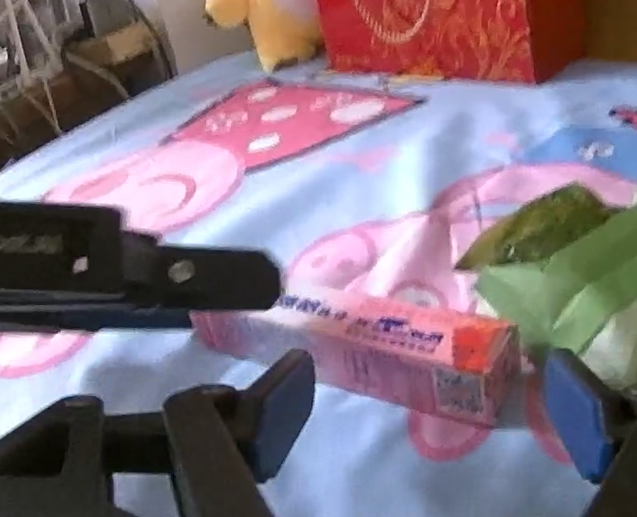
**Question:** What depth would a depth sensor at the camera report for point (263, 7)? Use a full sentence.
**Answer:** The estimated depth of point (263, 7) from the camera is 544 mm.

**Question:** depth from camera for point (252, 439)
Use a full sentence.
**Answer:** In camera coordinates, point (252, 439) has a depth of 92 mm.

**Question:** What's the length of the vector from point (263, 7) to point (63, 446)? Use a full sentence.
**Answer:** The distance separating point (263, 7) and point (63, 446) is roughly 530 mm.

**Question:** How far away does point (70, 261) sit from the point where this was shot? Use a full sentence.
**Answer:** Along the camera's viewing axis, point (70, 261) is 118 mm out.

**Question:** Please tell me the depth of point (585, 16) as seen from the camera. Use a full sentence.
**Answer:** Point (585, 16) is at a depth of 434 mm.

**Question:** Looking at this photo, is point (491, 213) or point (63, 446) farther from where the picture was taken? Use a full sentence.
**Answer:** Looking at point (491, 213) and point (63, 446), the one further back is point (491, 213).

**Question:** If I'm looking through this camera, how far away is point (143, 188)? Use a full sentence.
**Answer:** Measured from the camera, point (143, 188) is 387 mm away.

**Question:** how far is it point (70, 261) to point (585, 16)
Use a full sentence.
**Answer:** The actual distance between point (70, 261) and point (585, 16) is close to 454 mm.

